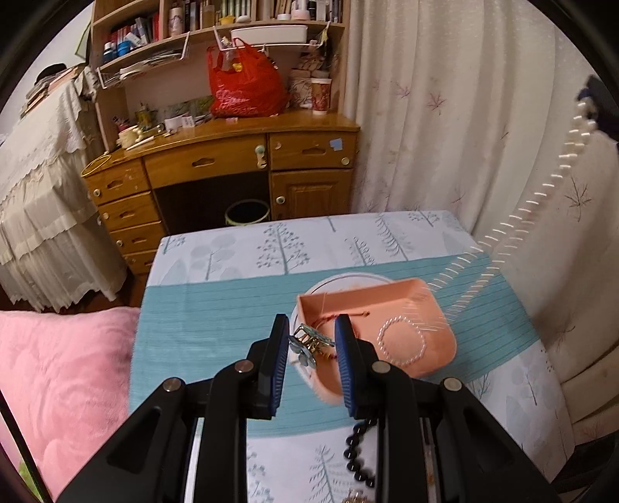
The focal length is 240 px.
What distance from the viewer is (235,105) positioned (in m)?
0.77

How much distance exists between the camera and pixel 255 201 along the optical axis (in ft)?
3.92

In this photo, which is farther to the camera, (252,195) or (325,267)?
(252,195)

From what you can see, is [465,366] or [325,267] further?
[325,267]

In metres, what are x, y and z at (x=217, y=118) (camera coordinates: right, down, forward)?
(-0.408, -0.650, 0.877)

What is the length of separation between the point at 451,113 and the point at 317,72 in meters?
0.81

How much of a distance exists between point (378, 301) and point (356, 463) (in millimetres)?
216

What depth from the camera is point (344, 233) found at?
43.5 centimetres

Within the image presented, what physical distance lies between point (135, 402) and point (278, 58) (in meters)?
1.40

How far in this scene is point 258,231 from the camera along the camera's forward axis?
43.5 centimetres

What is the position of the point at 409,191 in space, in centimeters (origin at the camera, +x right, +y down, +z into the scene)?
(29.4, -20.6, 62.3)

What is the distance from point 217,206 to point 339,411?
1237mm

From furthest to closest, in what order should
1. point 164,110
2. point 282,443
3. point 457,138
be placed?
point 164,110 > point 457,138 > point 282,443

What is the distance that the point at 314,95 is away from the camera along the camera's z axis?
2.733 ft

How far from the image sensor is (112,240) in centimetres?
92.7

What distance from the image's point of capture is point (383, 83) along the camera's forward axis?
572 mm

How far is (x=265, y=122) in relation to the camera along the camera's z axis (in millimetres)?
788

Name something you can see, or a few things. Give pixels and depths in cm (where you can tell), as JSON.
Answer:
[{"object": "tree-patterned tablecloth", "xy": [240, 247], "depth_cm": 40.3}, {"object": "white bead bracelet", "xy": [402, 344]}, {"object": "long pearl necklace", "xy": [557, 174]}, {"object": "white plate", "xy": [329, 280], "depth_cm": 35.8}, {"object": "wooden desk", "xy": [231, 154], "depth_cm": 77.1}, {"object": "black bead string", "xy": [353, 453]}]
